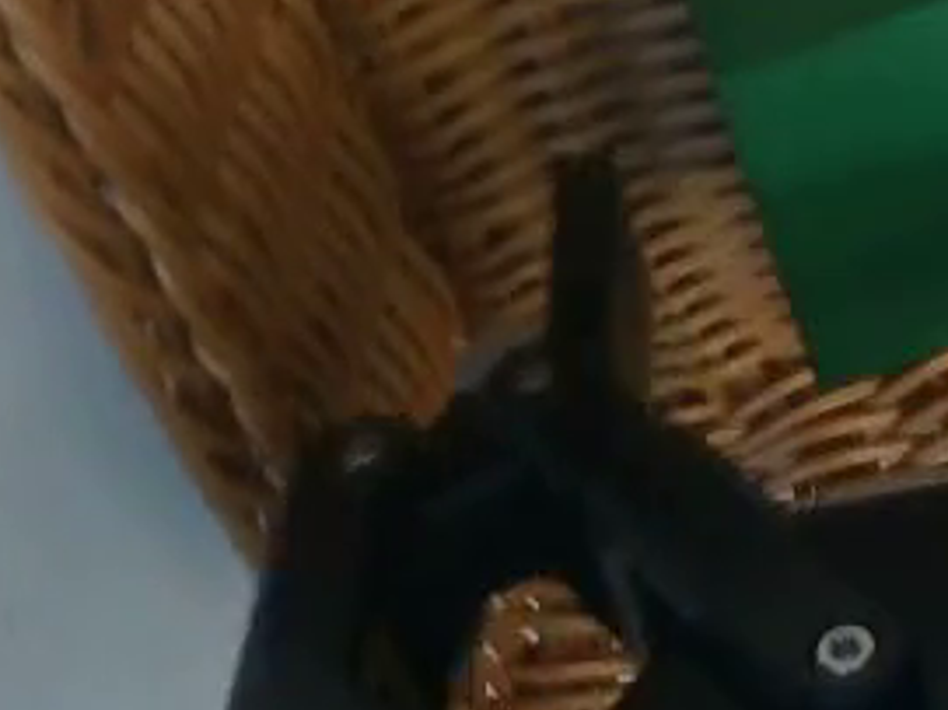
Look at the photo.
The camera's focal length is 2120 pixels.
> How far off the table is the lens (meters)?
0.266 m
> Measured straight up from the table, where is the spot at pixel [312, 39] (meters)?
0.019 m
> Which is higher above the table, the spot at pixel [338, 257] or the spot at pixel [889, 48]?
The spot at pixel [889, 48]
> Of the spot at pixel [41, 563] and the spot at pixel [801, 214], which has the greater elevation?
The spot at pixel [801, 214]
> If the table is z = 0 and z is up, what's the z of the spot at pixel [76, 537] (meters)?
0.000 m
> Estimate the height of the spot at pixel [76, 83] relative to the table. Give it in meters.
0.064 m
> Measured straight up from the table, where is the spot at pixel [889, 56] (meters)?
0.068 m
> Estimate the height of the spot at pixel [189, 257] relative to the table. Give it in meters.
0.062 m
